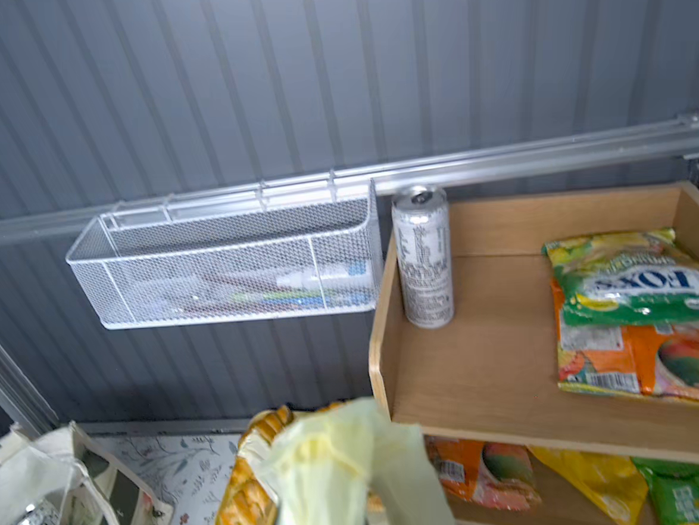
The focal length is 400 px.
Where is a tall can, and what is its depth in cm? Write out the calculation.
Position in the image: (421, 260)
Edges: (419, 185), (426, 328)
Size in the image = √((426 − 419)² + (328 − 185)²) = 143 px
True size ≈ 15.1 cm
Distance = focal length × true size / size in the image = 400 × 15.1 / 143 = 42.2 cm
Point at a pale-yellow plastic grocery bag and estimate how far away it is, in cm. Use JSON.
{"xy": [329, 469], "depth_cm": 8.1}
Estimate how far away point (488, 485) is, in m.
0.439
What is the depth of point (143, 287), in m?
0.503
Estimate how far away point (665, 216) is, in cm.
45.6
